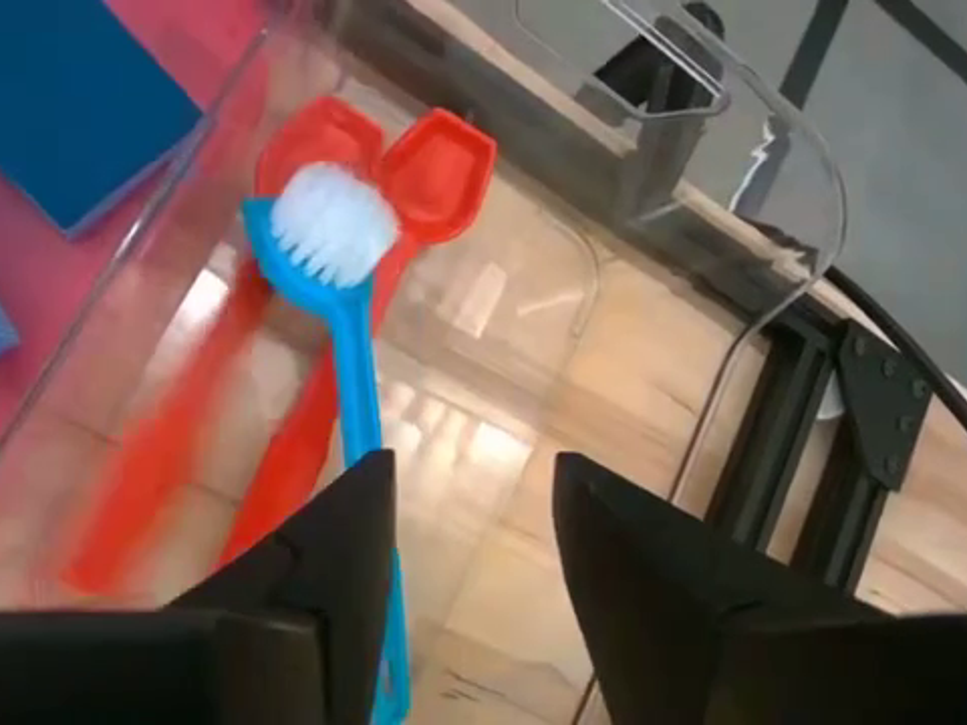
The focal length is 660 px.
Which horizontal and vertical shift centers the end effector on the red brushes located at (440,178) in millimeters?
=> Left by 2 millimeters / up by 35 millimeters
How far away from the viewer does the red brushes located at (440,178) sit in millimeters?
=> Roughly 248 millimeters
